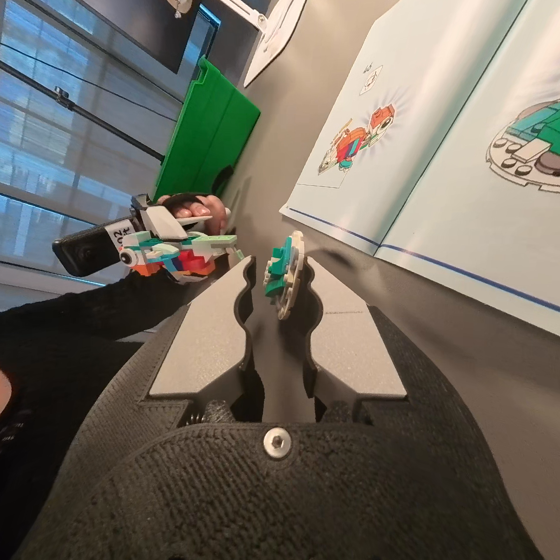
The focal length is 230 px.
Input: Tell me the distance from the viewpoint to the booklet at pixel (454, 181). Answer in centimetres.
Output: 9.7 centimetres
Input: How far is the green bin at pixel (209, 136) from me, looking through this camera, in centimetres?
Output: 38.1 centimetres
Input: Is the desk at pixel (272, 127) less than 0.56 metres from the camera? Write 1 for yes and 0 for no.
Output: 1
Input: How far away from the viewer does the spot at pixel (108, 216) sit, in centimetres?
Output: 259.5 centimetres
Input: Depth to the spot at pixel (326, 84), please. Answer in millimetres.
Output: 236 millimetres
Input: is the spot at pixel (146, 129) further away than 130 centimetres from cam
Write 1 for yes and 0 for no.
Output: 1
